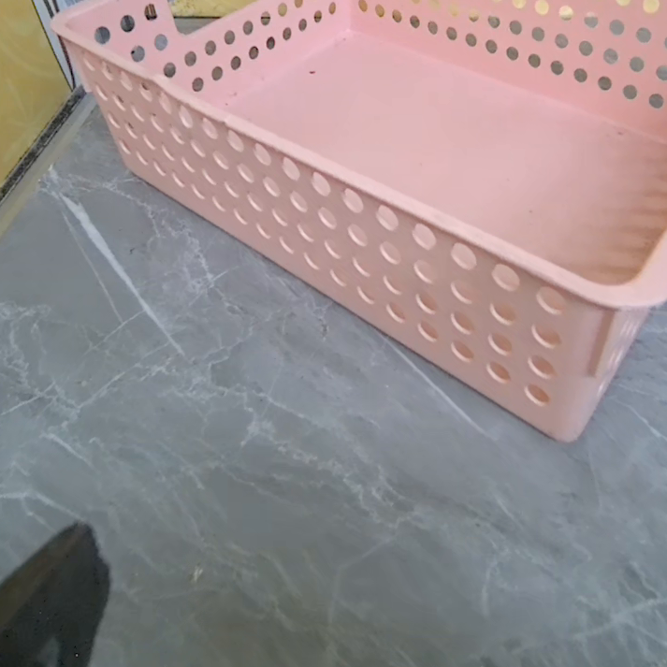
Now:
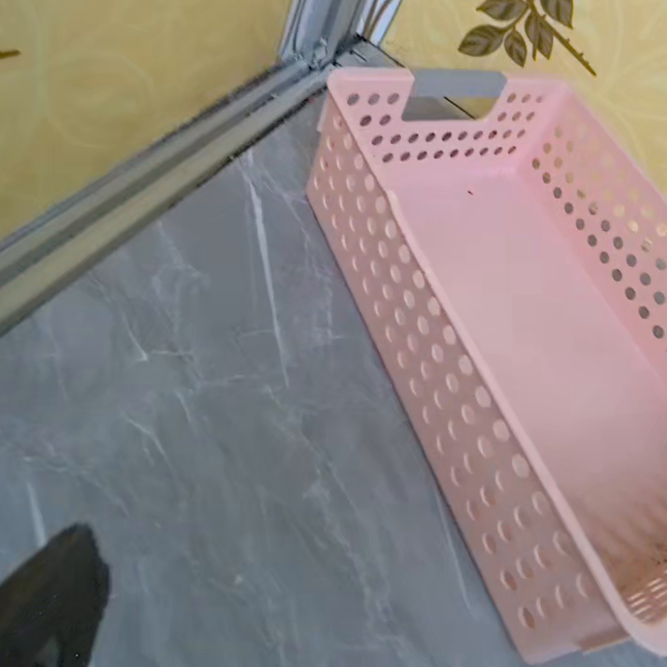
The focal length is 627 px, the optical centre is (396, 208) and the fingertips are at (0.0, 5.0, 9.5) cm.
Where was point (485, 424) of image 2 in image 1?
[409, 245]
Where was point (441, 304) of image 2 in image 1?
[296, 159]
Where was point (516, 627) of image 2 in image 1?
[534, 412]
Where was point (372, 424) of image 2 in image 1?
[295, 329]
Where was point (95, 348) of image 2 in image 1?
out of view
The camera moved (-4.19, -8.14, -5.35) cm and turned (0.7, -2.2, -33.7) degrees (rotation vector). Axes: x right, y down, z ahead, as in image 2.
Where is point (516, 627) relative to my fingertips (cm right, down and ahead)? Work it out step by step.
Same point in image 1: (534, 412)
Lens distortion: small, but non-square pixels can throw off triangulation
Estimated depth ≈ 27.2 cm
Right of the camera ≈ 5.2 cm
Down from the camera ≈ 17.0 cm
From the fingertips = (right, down, depth) - fingertips = (5.2, 17.0, 27.2) - (0.0, 5.0, 9.5) = (5.2, 12.0, 17.7) cm
Would closing now pinch that exact spot? no
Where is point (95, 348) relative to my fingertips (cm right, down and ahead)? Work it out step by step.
Same point in image 1: out of view, so can't triangulate
Estimated depth ≈ 29.0 cm
Right of the camera ≈ -13.9 cm
Down from the camera ≈ 6.1 cm
From the fingertips = (right, down, depth) - fingertips = (-13.9, 6.1, 29.0) - (0.0, 5.0, 9.5) = (-13.9, 1.1, 19.5) cm
Would closing now pinch that exact spot? no
